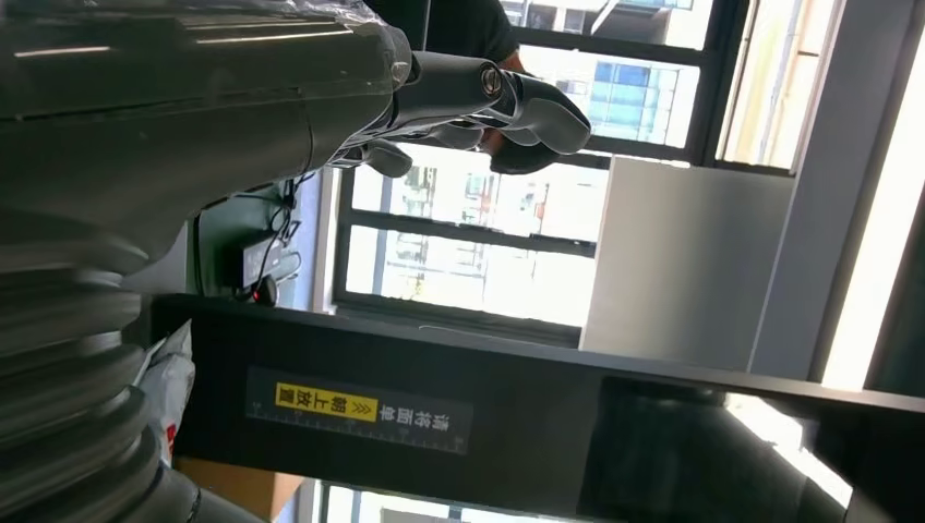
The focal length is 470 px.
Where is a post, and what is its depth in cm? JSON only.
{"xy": [835, 185], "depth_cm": 165.1}
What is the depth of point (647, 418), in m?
0.383
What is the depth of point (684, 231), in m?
1.847
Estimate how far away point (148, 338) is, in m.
0.417
